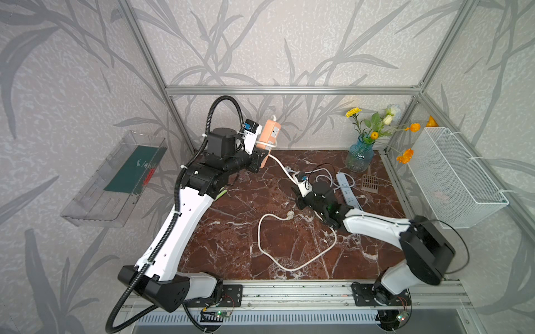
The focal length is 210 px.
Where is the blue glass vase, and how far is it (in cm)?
(359, 157), 104.8 cm
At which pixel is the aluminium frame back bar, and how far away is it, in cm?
(252, 90), 136.8 cm
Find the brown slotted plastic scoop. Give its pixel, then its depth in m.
(369, 183), 1.051 m
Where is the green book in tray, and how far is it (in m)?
(133, 176), 0.681 m
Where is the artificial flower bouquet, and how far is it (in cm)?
(371, 130), 102.3 cm
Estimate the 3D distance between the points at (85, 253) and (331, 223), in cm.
73.4
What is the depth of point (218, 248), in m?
0.868
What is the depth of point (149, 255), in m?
0.394
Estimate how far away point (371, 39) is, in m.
0.824
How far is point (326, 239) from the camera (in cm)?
89.1
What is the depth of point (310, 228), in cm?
92.1
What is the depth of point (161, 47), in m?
0.832
